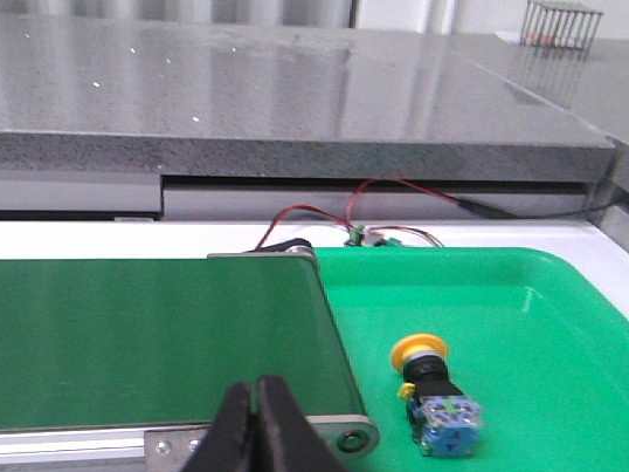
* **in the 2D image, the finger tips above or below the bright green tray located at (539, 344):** below
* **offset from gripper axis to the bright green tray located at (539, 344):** right 8.4 inches, down 5.5 inches
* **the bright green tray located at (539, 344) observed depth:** 17.4 inches
